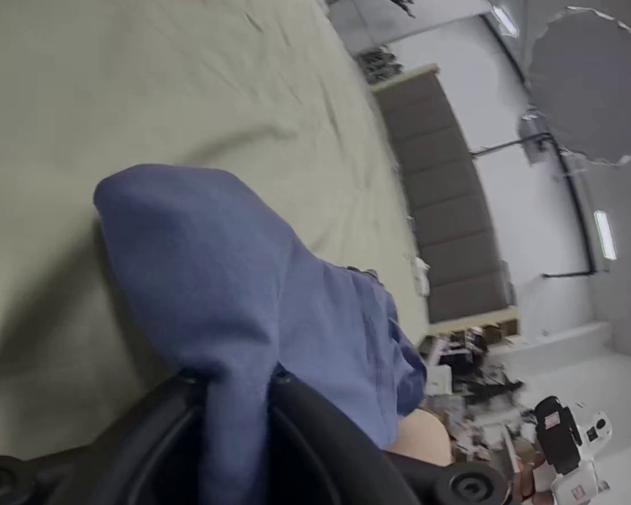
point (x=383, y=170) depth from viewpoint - 89.5 cm.
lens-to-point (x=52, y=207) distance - 8.6 cm.
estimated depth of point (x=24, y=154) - 7.6 cm.
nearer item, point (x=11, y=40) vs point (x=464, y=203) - Point (x=11, y=40).
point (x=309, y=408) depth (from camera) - 7.7 cm.
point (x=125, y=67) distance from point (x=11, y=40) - 6.4 cm.
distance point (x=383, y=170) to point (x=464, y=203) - 61.6 cm.
